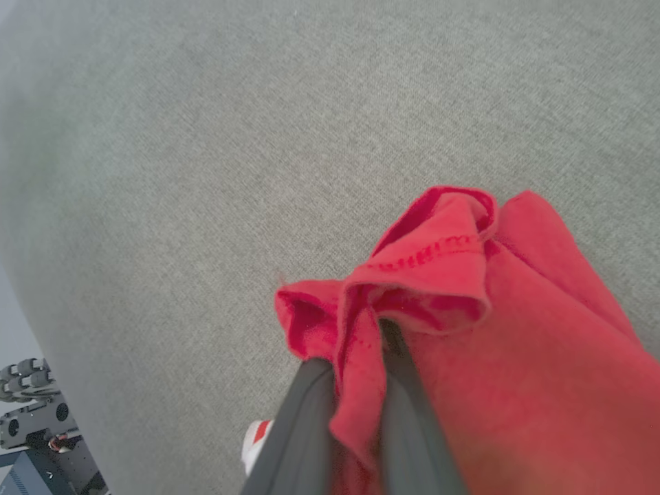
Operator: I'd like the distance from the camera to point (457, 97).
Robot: ~162mm
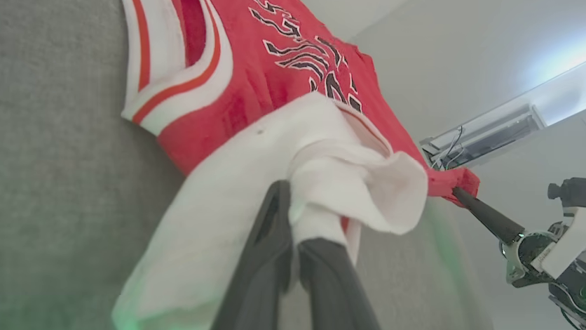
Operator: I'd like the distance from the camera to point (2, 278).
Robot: ~94mm
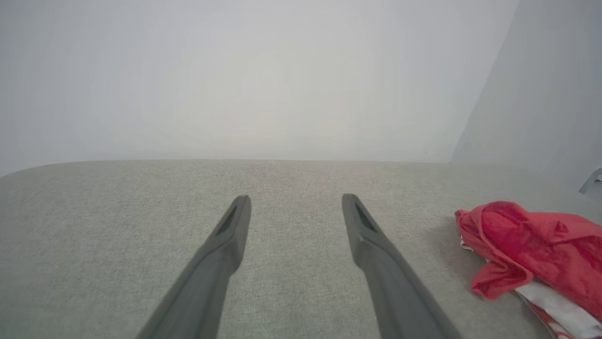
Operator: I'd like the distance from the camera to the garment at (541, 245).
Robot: ~188mm
